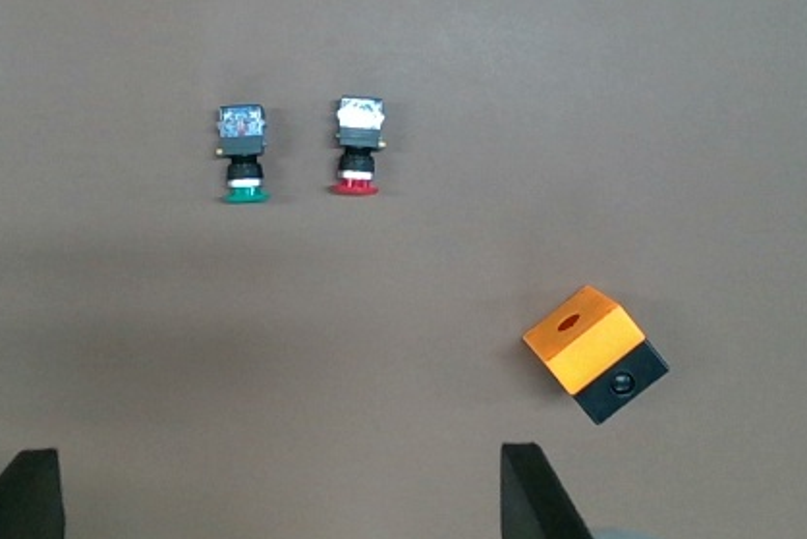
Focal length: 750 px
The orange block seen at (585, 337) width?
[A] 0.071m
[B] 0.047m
A
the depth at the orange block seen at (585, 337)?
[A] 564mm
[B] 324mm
A
